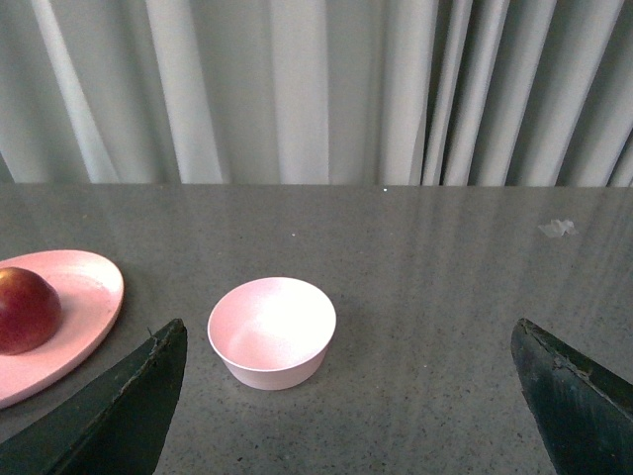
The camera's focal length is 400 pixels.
**what depth is the apple at
Use cm. Digits only.**
37.7

**If I wanted my jaws lined up with the apple, how far would I slide sideways in cm?**
28.6 left

**What is the lateral distance, with direction, from the gripper tips to the bowl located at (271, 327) in cm?**
5.7 left

**Robot self-check: advance 37 centimeters in gripper direction; still short of the bowl?**
Nope.

